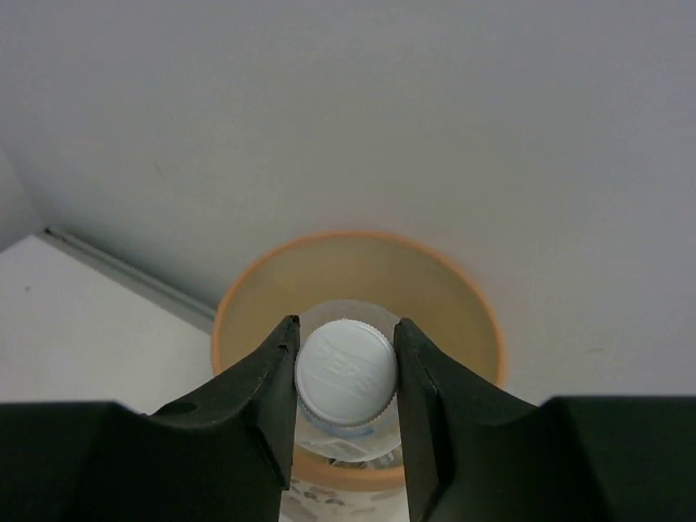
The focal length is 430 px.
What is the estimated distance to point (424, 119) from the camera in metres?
0.353

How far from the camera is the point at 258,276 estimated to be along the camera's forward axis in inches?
15.75

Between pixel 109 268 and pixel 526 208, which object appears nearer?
pixel 526 208

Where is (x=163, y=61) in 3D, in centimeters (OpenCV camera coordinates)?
(-20.2, -21.6, 44.6)

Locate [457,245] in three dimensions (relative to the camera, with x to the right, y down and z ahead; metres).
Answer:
(0.098, -0.020, 0.413)

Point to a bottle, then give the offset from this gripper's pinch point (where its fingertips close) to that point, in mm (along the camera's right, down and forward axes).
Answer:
(346, 376), offset (0, 9, -30)

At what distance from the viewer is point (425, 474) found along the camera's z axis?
0.087 meters

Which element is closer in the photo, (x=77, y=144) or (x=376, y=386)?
(x=376, y=386)

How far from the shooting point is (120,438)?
0.125ft

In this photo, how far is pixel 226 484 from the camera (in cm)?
6.2

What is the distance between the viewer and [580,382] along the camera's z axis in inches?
17.48

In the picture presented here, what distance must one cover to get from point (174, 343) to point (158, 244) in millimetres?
165

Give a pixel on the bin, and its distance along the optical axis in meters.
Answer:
(252,285), 0.396 meters

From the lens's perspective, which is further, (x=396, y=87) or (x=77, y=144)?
(x=77, y=144)

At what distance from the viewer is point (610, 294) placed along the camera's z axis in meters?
0.369

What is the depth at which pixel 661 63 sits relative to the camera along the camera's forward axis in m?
0.262

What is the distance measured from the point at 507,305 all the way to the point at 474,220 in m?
0.100

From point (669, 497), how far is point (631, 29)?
0.317 metres

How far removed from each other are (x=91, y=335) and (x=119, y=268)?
0.489ft
